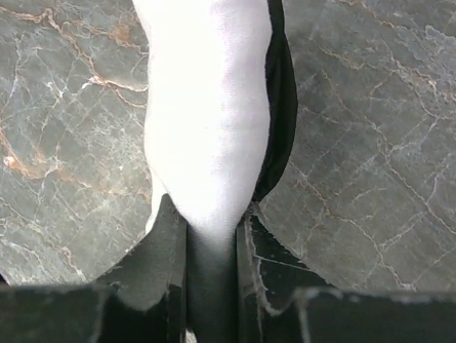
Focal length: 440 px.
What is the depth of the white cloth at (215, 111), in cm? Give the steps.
Physical size: about 3.4 cm
Edge pixels: (145, 116), (268, 108)
Size in pixels = sqrt((268 - 145)^2 + (116 - 108)^2) = 123 px
Distance = focal length * physical size / size in pixels = 440 * 3.4 / 123 = 12.2 cm
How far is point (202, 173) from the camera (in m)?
0.113
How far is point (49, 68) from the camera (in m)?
0.240
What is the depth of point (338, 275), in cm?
20.6
